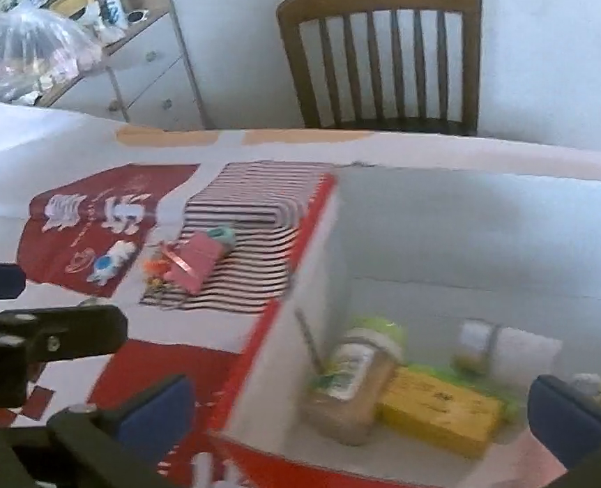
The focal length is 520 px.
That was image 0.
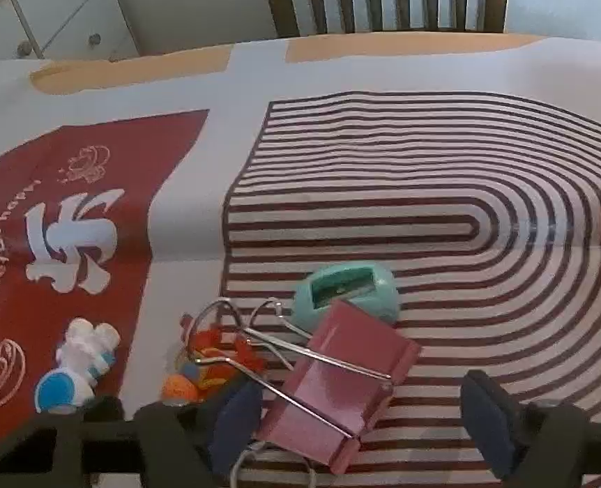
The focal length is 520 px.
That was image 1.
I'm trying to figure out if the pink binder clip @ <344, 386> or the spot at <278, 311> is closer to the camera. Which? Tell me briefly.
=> Looks like the pink binder clip @ <344, 386>.
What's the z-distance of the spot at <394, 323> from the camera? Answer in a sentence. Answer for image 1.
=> That's 18.6 centimeters.
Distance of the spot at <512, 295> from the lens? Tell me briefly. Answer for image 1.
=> Close to 18.4 centimeters.
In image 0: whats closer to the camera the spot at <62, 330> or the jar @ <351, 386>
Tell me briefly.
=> Looks like the spot at <62, 330>.
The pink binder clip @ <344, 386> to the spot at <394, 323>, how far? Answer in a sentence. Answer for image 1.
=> I'd say 4.2 centimeters.
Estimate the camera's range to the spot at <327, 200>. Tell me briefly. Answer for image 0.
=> 35.3 centimeters from the camera.
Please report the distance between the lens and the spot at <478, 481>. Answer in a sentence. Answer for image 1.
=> That's 14.7 centimeters.
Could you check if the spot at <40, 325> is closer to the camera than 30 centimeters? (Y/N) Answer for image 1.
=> Y
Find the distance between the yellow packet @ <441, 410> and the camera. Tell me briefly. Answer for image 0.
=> Roughly 29.3 centimeters from the viewpoint.
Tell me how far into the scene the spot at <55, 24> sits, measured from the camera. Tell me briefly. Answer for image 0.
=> About 89.2 centimeters from the camera.
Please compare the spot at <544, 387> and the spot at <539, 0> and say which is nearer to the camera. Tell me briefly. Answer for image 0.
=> The spot at <544, 387>, it seems.
